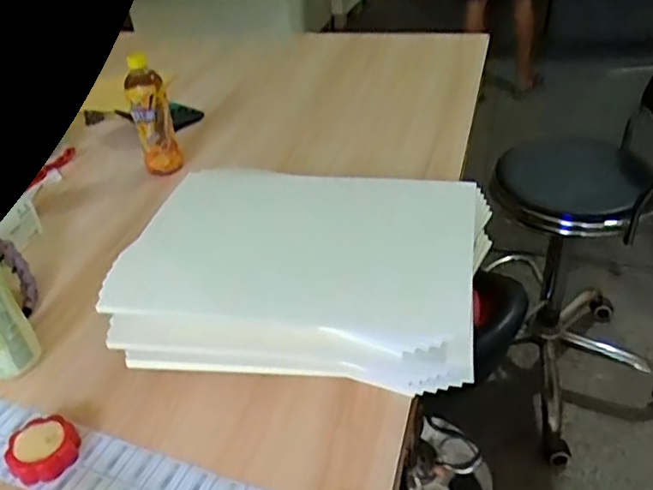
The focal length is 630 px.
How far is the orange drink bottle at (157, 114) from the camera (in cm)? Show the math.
Edges: (134, 52), (166, 174)
Physical span ~ 20.9 cm
Span in the image = sqrt((166 - 134)**2 + (174 - 52)**2) = 126 px
Distance = focal length * physical span / span in the image = 630 * 20.9 / 126 = 104.5 cm
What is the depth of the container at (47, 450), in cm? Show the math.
Edges: (11, 474), (74, 425)
Physical span ~ 7.9 cm
Span in the image = sqrt((74 - 11)**2 + (474 - 425)**2) = 80 px
Distance = focal length * physical span / span in the image = 630 * 7.9 / 80 = 62.2 cm
